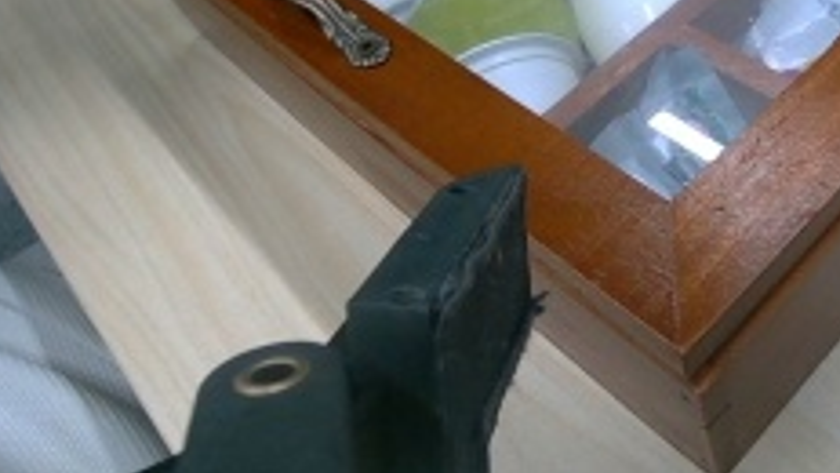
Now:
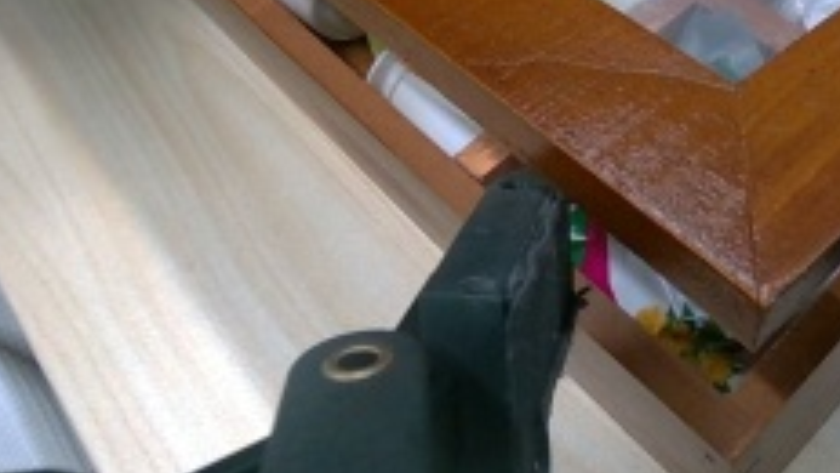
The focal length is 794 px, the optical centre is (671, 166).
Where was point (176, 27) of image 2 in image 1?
[230, 95]
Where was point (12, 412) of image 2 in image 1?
[95, 440]
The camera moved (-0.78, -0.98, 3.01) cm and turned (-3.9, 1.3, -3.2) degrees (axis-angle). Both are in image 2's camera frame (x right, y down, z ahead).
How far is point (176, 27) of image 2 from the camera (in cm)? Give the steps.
In image 1: (230, 95)
Lens distortion: small
With the camera's turn undone = (230, 95) rotated by (3.9, -1.3, 3.2) degrees = (208, 13)
Disparity in x = 208 - 176 = 32 px
Pixels from centre = 208 - 671 = -463 px
Depth = (focal length * move right - pixels from centre * move ahead) / disparity = (794 * (-0.78) - (-463) * 3.01) / 32 = (-619.32 - (-1393.63)) / 32 = 774.31 / 32 = 24.2 cm
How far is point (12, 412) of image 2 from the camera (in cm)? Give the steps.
In image 1: (95, 440)
Lens distortion: small
With the camera's turn undone = (95, 440) rotated by (3.9, -1.3, 3.2) degrees = (66, 352)
Disparity in y = 352 - 412 = -60 px
Pixels from centre = 352 - 166 = 186 px
Depth = (focal length * move down - pixels from centre * move ahead) / disparity = (794 * (-0.98) - 186 * 3.01) / (-60) = (-778.12 - 559.86) / (-60) = -1337.98 / (-60) = 22.3 cm
